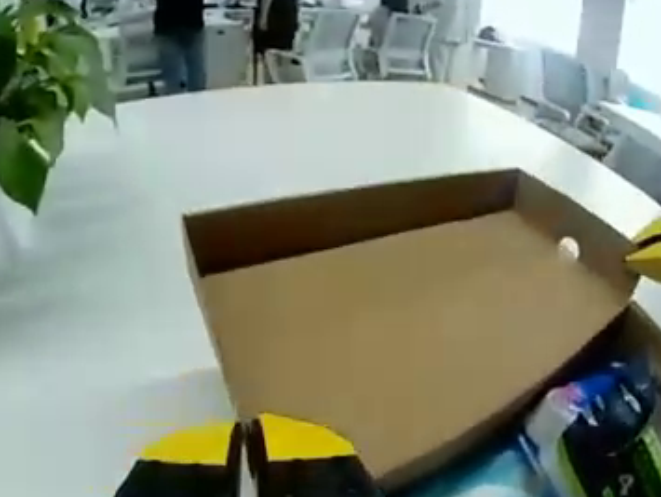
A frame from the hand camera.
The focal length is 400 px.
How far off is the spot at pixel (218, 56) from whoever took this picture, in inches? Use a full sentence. From where the picture was taken, the spot at pixel (218, 56) is about 101.2 inches away.
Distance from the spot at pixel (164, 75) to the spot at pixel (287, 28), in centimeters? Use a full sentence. The direct distance between the spot at pixel (287, 28) and the spot at pixel (164, 75) works out to 91.4 centimeters.
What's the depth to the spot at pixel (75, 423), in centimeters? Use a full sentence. Along the camera's viewing axis, the spot at pixel (75, 423) is 20.8 centimeters out.
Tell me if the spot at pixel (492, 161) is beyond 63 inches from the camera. no
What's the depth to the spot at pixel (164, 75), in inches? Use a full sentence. The camera is separated from the spot at pixel (164, 75) by 93.3 inches.
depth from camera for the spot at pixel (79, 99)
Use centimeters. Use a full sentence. From where the picture was taken, the spot at pixel (79, 99) is about 32.4 centimeters away.
